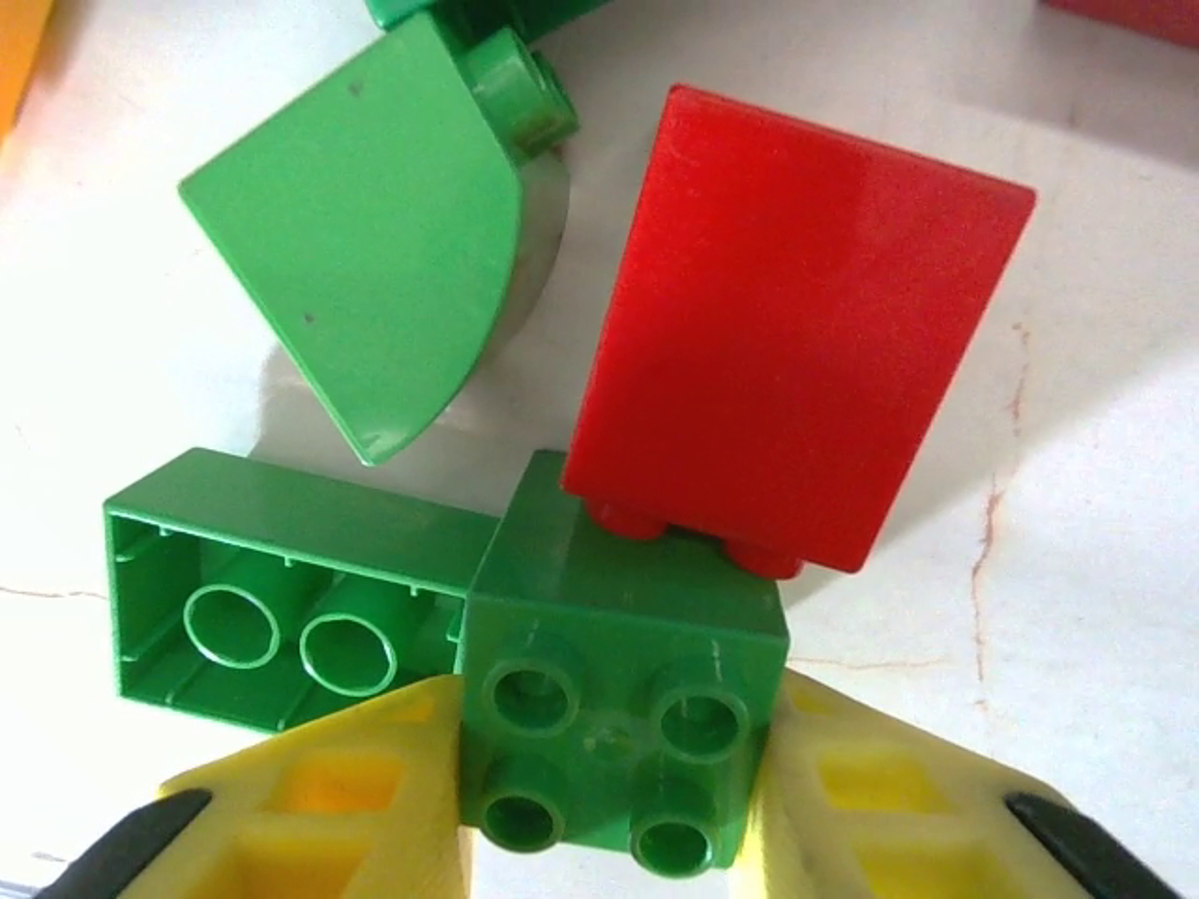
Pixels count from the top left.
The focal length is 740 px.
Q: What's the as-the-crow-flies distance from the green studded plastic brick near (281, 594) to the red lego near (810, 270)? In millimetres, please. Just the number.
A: 77
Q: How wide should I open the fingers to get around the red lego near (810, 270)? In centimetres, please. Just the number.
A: 3.1
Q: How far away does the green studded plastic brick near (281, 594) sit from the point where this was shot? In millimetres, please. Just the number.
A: 97
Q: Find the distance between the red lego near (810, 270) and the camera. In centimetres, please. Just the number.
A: 6.3
